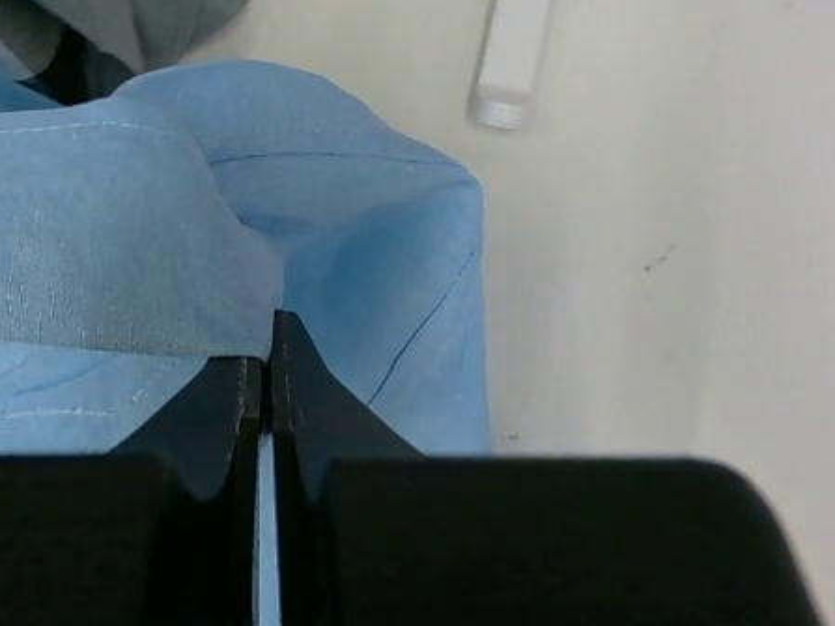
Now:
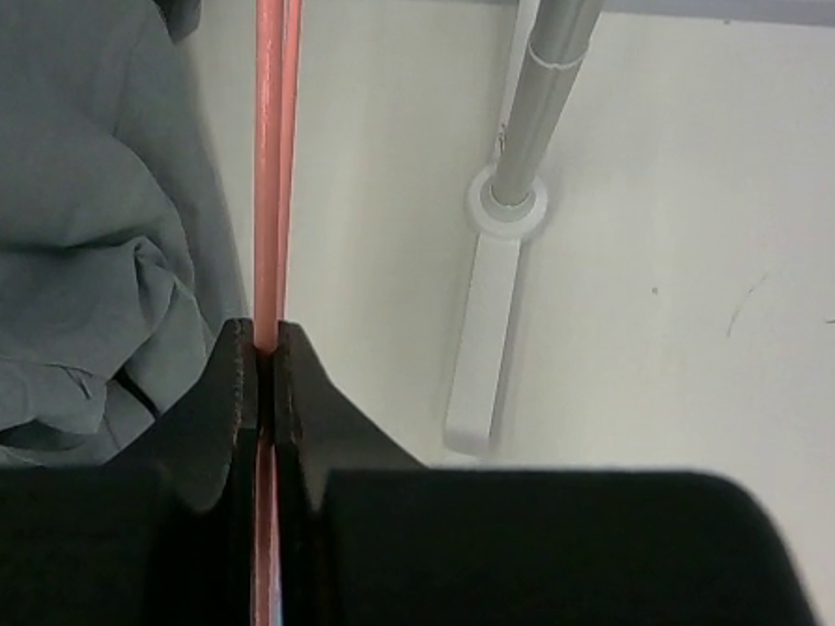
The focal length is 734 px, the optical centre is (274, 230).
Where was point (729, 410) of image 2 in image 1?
[785, 89]
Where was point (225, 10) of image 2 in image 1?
out of view
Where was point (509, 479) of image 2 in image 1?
on the gripper
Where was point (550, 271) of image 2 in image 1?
out of view
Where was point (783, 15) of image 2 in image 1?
out of view
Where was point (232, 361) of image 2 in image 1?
on the gripper
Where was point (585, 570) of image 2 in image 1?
on the gripper
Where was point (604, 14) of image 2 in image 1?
out of view
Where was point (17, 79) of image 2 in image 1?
out of view
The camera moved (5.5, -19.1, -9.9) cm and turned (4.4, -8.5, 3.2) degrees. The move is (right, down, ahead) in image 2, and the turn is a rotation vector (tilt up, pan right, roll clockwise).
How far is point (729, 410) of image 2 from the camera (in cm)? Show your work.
Match in image 1: (785, 89)
Lens distortion: small
Without the rotation = (785, 89) rotated by (-4.4, 8.5, -3.2) degrees = (949, 98)
Disparity in y = 98 − 410 = -312 px
Pixels from centre = 98 − 230 = -132 px
Depth = (focal length × move down − pixels from centre × move ahead) ÷ disparity = (734 × (-19.1) − (-132) × (-9.9)) ÷ (-312) = (-14019.4 − 1306.8) ÷ (-312) = -15326.2 ÷ (-312) = 49.1 cm
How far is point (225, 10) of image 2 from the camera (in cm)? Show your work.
Match in image 1: out of view, so can't triangulate
Depth ≈ 61.8 cm
